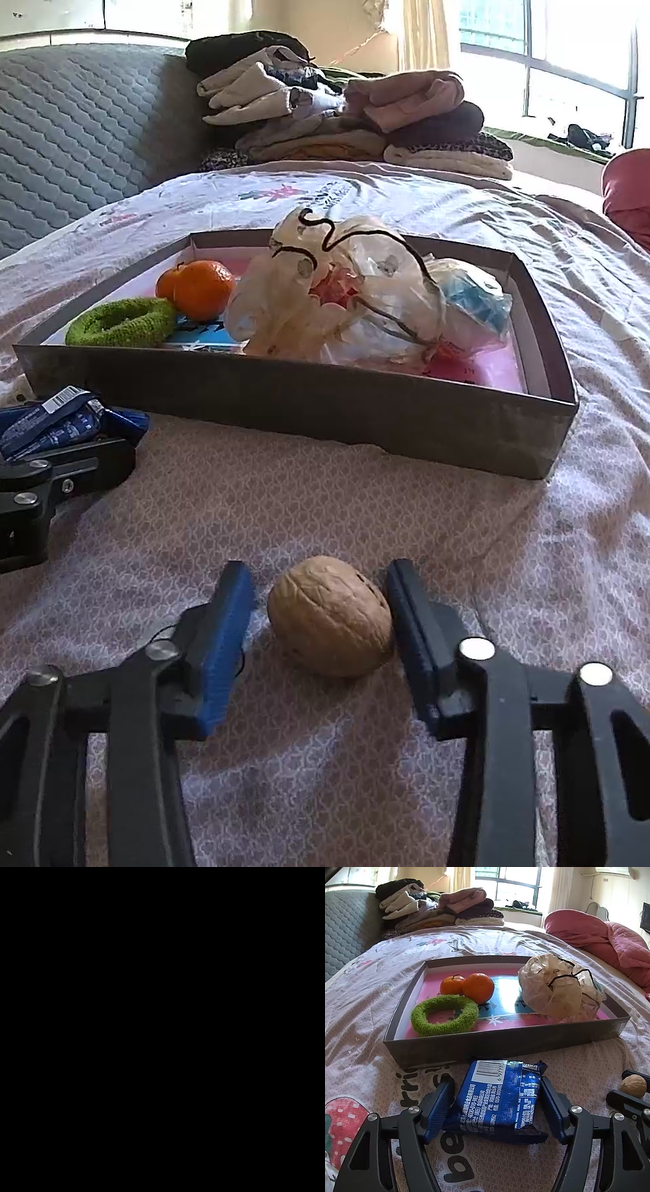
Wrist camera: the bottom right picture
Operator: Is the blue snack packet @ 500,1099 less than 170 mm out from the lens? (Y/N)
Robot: Y
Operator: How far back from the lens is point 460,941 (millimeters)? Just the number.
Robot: 478
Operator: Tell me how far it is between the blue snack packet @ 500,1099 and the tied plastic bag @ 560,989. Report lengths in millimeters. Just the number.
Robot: 121
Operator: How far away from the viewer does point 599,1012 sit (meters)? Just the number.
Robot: 0.200
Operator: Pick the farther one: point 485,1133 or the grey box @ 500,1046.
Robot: grey box @ 500,1046
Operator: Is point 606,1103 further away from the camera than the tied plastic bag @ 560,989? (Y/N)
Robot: N
